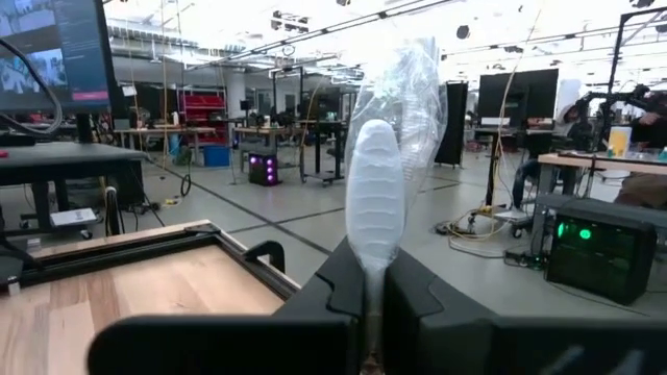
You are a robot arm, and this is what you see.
Prompt: Which one is closer up, point [18, 149] or point [299, 93]?
Response: point [18, 149]

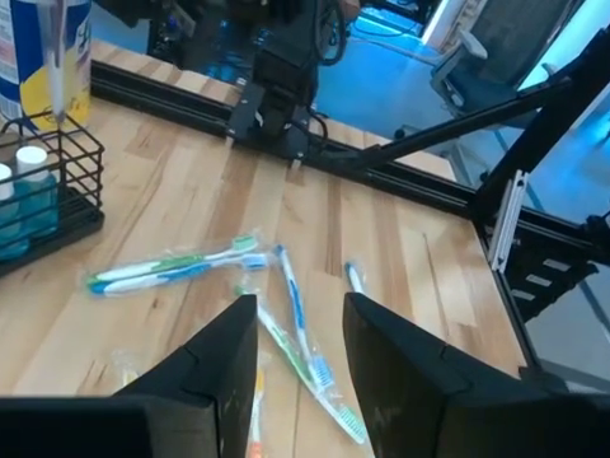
Prompt: Which one is closer up, point [247, 249] or point [189, 157]?
Response: point [247, 249]

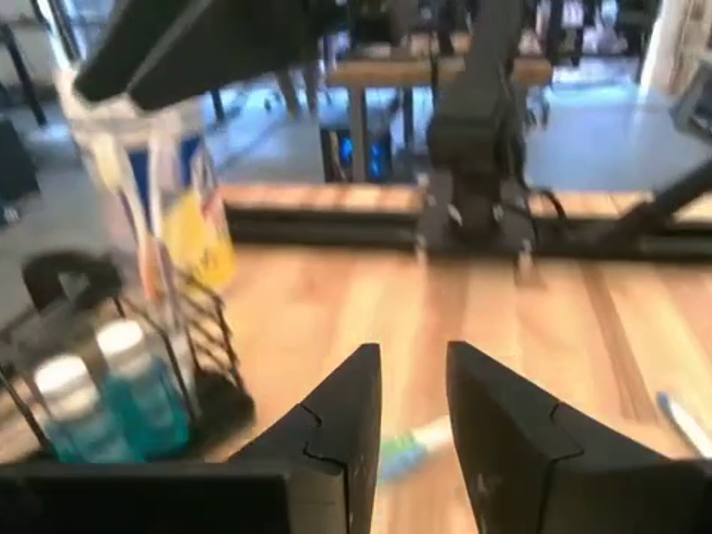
Prompt: Which one is closer up, point [30, 77] or point [82, 473]?
Response: point [82, 473]

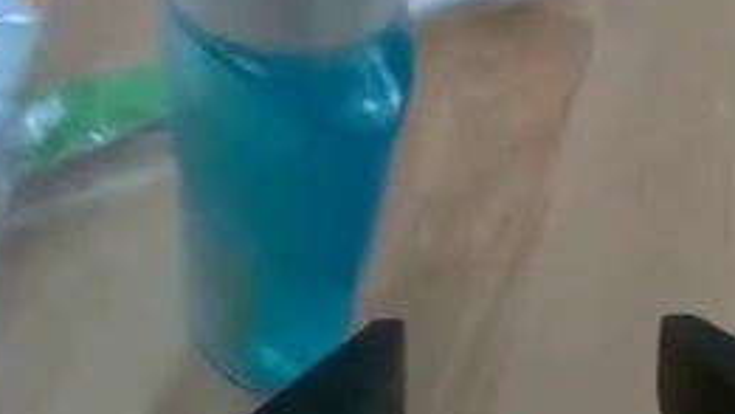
Prompt: Which one is closer up, point [592, 395] or point [702, 215]?
Response: point [592, 395]

